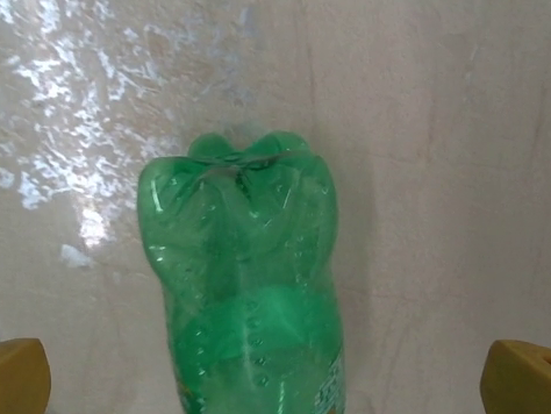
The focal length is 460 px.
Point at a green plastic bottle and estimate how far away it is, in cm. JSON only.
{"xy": [238, 223], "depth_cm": 12.7}
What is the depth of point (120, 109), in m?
0.172
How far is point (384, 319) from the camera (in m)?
0.202
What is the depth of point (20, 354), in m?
0.085
